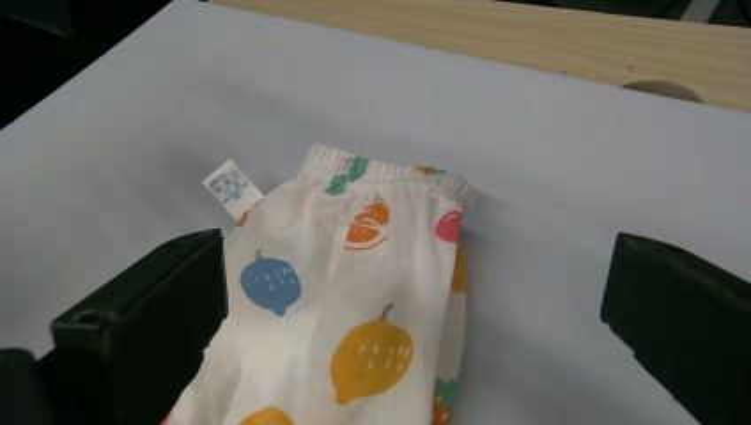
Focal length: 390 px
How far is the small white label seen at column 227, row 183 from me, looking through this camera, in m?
0.216 m
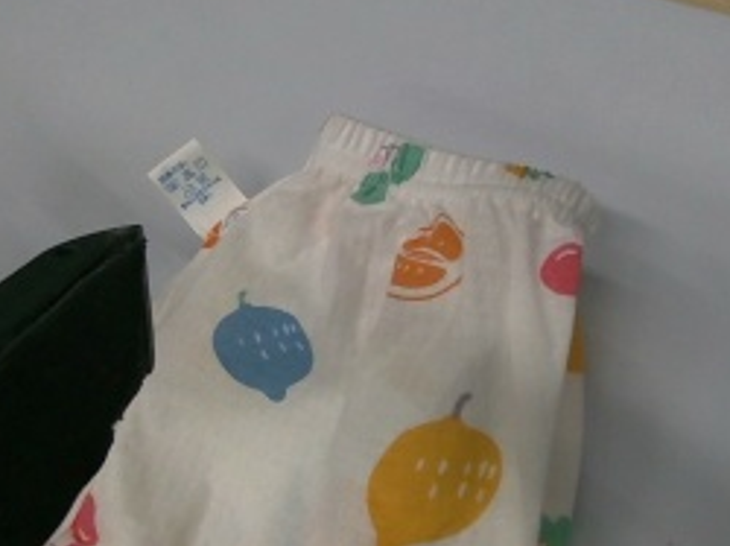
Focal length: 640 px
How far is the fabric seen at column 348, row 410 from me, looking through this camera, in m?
0.170 m
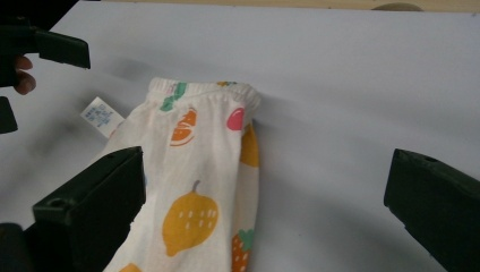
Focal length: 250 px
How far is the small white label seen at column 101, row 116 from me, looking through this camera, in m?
0.201 m
